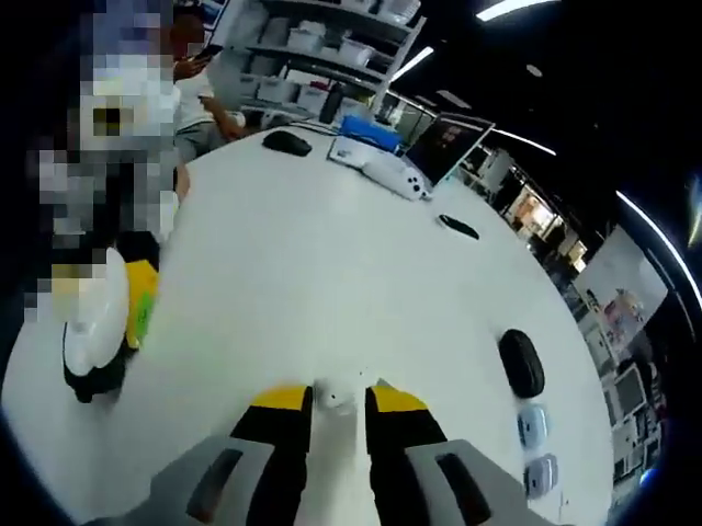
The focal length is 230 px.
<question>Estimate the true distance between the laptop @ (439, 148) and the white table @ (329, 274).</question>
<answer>Best guess: 53.3 cm.</answer>
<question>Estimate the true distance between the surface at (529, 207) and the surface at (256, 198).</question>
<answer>Best guess: 597.2 cm.</answer>
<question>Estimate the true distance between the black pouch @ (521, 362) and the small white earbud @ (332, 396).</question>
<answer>Best guess: 21.0 cm.</answer>
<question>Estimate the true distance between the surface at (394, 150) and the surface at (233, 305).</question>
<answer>Best guess: 97.5 cm.</answer>
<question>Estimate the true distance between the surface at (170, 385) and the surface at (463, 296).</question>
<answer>Best guess: 30.2 cm.</answer>
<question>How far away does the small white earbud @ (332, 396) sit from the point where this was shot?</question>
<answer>The camera is 12.2 cm from the small white earbud @ (332, 396).</answer>
